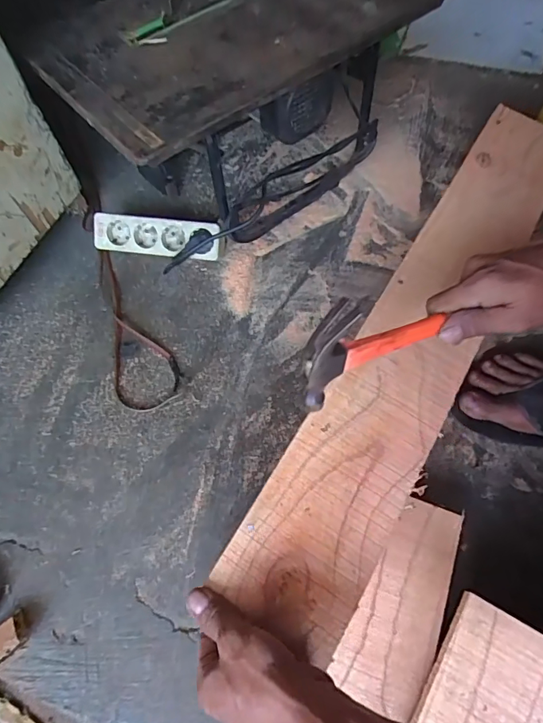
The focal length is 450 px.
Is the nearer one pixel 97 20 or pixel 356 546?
pixel 356 546

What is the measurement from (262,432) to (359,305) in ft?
0.80

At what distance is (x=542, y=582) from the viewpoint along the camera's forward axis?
0.49 meters

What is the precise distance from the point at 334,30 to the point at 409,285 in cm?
36.0

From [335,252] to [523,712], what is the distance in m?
0.58

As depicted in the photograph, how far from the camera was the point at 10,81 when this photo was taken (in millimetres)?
517

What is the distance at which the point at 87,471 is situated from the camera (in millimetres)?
562

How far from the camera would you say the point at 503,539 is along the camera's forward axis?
0.52 metres

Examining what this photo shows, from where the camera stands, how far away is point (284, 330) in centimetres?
64.9

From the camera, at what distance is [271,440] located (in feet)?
1.89

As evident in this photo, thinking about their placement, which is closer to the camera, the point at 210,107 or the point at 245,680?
the point at 245,680

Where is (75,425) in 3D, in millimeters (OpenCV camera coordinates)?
(-257, 84, 592)

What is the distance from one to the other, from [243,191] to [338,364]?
52.2cm

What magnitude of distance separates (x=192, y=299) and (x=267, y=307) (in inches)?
4.48

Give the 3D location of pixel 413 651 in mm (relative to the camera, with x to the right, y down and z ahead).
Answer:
(138, 280, 442)

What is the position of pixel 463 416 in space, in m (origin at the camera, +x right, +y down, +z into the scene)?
(0.244, 0.070, 0.574)

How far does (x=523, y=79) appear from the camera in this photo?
0.90 m

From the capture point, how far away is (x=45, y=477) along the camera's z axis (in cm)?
56.2

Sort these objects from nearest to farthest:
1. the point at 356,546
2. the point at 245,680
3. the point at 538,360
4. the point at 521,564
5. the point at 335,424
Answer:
the point at 245,680 < the point at 356,546 < the point at 335,424 < the point at 521,564 < the point at 538,360

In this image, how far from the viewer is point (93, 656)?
47.9 cm

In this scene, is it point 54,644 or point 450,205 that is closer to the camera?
point 54,644

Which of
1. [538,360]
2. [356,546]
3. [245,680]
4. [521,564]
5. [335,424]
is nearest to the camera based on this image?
[245,680]

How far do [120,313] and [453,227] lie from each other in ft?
1.55
